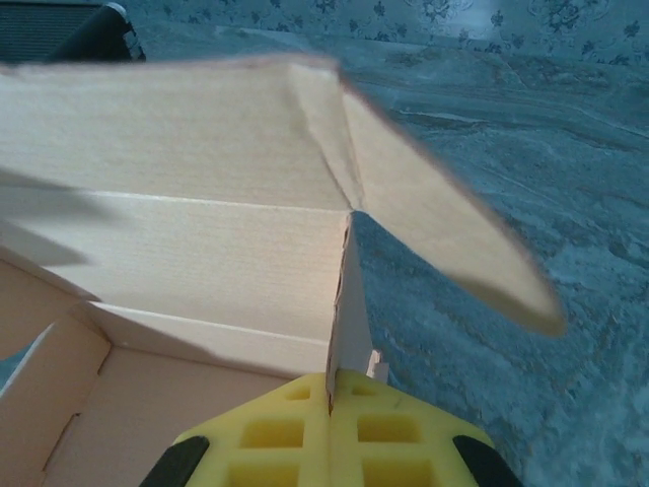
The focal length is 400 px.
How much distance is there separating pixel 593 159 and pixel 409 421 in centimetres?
28.9

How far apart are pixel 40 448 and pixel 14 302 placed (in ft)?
0.24

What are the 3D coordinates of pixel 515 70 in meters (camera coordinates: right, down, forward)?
(0.170, -0.155, 0.352)

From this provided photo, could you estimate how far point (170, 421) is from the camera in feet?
0.63

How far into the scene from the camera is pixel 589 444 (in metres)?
0.17

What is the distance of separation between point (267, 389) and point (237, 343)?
0.04 meters

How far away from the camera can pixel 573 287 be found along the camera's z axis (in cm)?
22.1

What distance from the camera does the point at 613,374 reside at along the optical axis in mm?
192

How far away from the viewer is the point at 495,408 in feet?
0.61

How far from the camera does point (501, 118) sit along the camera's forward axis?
313 mm

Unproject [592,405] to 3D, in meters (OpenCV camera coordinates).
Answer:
(0.125, 0.076, 0.184)

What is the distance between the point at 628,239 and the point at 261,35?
38.0 cm

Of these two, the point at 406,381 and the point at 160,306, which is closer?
the point at 160,306

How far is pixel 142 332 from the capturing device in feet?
0.62

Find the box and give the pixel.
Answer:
(183, 232)

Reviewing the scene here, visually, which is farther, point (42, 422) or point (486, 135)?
point (486, 135)

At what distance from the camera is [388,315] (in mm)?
218

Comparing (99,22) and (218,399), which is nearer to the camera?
(218,399)
